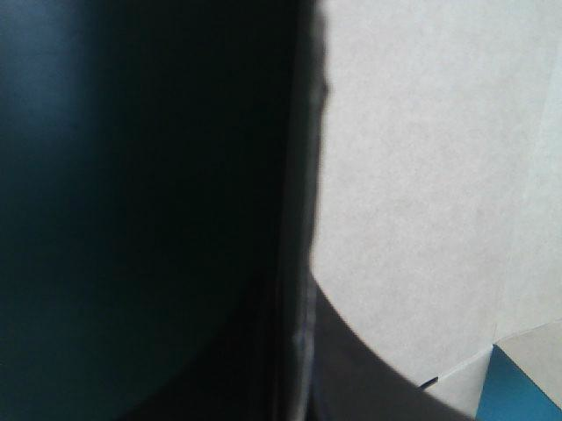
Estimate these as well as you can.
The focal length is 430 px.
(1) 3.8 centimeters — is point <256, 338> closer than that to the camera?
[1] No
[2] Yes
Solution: 1
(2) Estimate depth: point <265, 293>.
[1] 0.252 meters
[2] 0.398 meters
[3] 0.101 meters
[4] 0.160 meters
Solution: 3
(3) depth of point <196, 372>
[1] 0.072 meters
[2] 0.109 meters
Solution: 1
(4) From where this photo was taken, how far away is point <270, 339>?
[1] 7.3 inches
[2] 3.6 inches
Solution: 2
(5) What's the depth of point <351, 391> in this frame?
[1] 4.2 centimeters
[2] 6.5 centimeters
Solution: 2
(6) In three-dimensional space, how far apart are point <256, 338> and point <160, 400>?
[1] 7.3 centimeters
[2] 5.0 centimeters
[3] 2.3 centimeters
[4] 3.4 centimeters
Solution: 3
